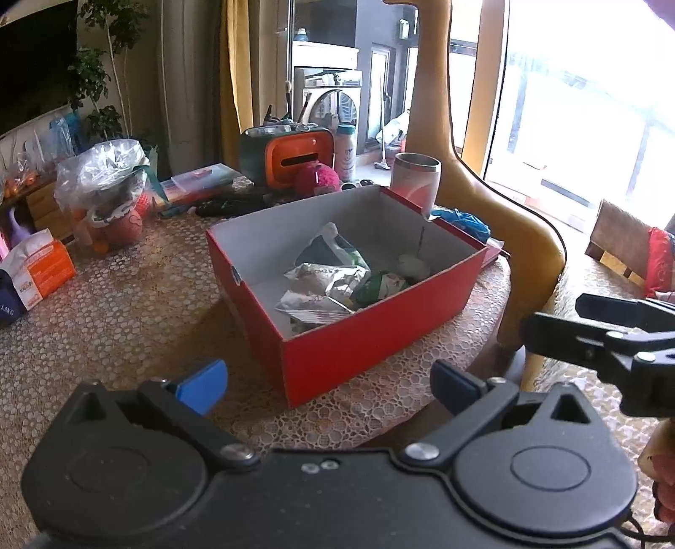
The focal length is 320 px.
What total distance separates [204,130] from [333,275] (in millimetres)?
1604

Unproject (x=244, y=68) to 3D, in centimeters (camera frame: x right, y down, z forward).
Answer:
(-44.1, -112.4, 127.9)

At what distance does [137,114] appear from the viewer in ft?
4.39

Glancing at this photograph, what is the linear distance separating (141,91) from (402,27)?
218.3cm

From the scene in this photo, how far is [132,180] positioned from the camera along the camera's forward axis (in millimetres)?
470

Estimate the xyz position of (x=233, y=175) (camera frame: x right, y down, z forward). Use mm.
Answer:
(-225, -261, 669)

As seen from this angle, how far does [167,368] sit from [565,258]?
1.04 meters

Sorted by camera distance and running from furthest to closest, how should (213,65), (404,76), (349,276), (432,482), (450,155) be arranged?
(404,76) → (213,65) → (450,155) → (349,276) → (432,482)

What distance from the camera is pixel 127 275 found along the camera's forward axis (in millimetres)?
448

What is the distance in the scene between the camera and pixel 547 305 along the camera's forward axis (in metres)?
0.75

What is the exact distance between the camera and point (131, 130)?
1359mm

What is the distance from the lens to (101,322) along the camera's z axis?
365 mm

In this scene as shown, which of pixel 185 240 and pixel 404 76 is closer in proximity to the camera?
pixel 185 240

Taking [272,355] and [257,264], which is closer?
[272,355]

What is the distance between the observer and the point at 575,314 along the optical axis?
50.1 cm

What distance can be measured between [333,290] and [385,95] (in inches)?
104.67

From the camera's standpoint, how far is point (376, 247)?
1.695 ft

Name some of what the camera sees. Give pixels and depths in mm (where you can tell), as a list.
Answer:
- red open box (359, 346): 288 mm
- orange tissue box (44, 268)
- white ball (414, 264): 436 mm
- orange-green case (291, 156): 634 mm
- green wrapper (382, 285): 381 mm
